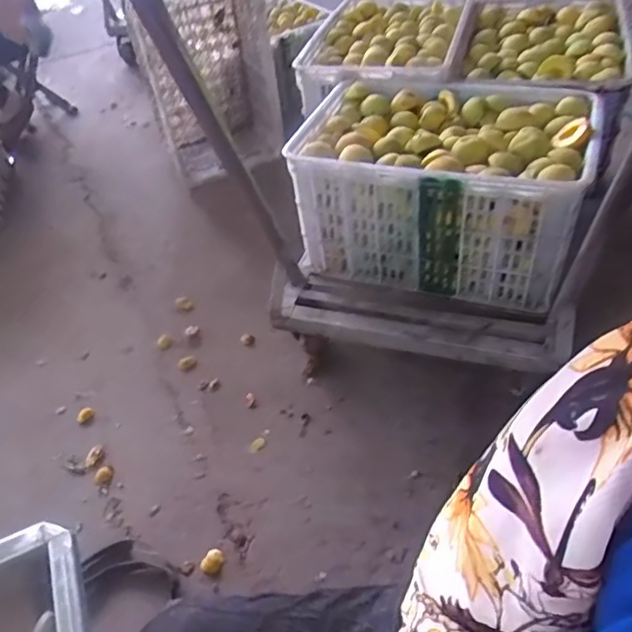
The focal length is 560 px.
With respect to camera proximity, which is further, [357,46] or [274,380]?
[357,46]

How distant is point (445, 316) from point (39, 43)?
72.96 inches

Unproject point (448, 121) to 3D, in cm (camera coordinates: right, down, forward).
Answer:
(27.7, -40.5, 117.1)

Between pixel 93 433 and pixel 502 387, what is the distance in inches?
32.82

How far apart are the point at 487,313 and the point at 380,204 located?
29.7 cm

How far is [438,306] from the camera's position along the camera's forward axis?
3.723 ft

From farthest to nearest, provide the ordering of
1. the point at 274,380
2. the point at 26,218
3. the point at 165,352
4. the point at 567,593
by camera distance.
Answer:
the point at 26,218 > the point at 165,352 > the point at 274,380 > the point at 567,593

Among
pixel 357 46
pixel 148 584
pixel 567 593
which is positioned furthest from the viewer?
pixel 357 46

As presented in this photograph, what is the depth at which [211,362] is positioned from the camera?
1319mm

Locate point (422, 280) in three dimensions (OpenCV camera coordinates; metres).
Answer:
(0.215, -0.072, 1.140)

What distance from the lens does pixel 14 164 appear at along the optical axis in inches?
84.50

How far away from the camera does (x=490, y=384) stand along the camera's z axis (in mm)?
1133

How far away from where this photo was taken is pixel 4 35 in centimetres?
201.4

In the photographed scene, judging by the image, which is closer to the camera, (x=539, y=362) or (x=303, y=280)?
(x=539, y=362)

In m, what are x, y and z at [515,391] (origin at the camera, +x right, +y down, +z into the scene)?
(0.396, 0.150, 1.116)

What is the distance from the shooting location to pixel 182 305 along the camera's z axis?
4.863ft

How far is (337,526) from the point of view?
0.945 metres

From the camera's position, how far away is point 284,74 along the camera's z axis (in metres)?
2.041

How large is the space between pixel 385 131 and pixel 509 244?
1.258 feet

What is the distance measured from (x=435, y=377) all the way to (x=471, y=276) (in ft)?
0.743

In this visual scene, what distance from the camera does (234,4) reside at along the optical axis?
5.841 feet

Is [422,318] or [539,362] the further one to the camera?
[422,318]

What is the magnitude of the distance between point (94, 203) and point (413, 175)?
130.2 centimetres
